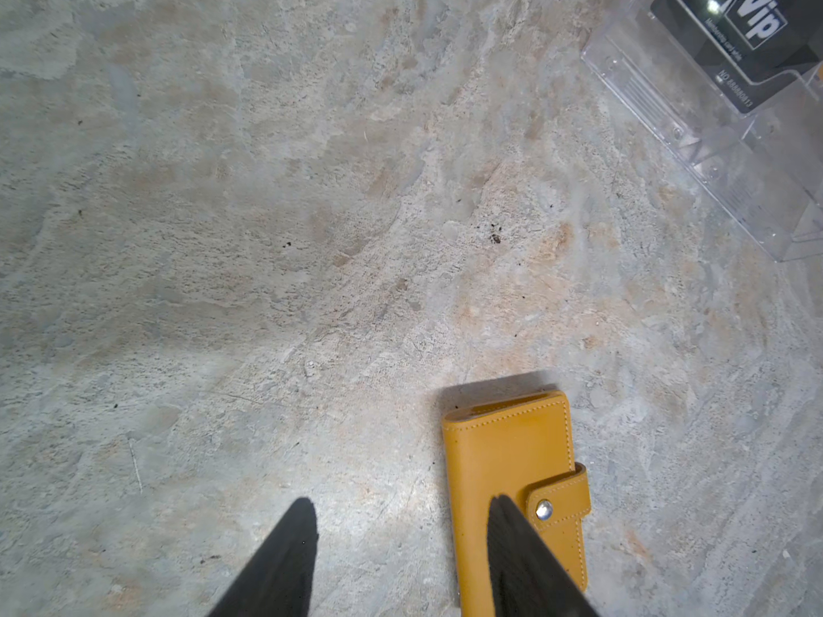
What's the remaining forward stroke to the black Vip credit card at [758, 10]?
approx. 18.6cm
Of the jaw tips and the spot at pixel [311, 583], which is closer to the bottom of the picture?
the spot at pixel [311, 583]
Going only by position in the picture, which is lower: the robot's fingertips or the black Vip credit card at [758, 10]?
the robot's fingertips
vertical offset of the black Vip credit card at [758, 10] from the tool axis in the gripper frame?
up: 12.3cm
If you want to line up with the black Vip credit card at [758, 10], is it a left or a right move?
right
